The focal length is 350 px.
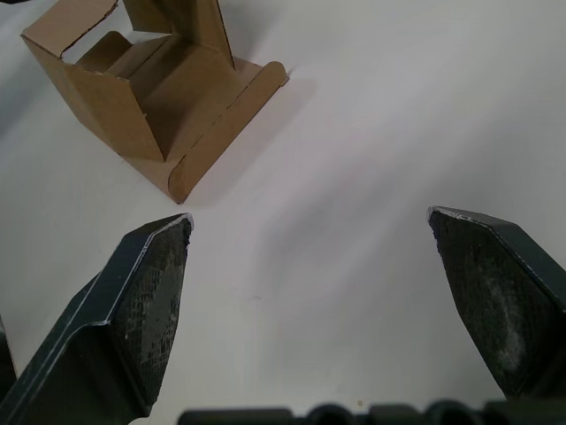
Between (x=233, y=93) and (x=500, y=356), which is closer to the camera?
(x=500, y=356)

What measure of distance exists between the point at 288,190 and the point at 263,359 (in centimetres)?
8.2

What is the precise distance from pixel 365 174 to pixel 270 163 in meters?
0.055

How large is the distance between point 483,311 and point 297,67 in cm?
19.4

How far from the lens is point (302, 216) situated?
6.71 inches

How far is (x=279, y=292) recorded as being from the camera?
0.504 feet

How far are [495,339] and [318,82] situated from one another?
0.595ft

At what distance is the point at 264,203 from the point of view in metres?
0.182

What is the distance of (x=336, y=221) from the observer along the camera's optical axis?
163mm

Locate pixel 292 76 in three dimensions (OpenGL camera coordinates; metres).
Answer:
(0.004, 0.087, -0.226)

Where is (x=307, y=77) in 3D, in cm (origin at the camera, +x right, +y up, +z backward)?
(1.4, 8.5, -22.2)

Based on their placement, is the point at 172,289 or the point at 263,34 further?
the point at 263,34

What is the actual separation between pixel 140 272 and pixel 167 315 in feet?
0.058

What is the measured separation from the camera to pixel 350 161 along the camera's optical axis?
17.9 cm

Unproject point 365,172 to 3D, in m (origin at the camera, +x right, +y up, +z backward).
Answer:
(0.039, 0.019, -0.172)

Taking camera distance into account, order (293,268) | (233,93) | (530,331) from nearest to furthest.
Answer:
(530,331)
(293,268)
(233,93)

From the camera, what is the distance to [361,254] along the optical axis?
150 millimetres

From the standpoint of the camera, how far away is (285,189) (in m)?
0.183

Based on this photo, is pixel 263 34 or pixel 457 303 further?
pixel 263 34

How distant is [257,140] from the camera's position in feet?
0.684

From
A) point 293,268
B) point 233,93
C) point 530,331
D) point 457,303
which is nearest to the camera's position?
point 530,331

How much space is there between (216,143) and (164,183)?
0.125 ft

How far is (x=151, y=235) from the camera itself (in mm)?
74
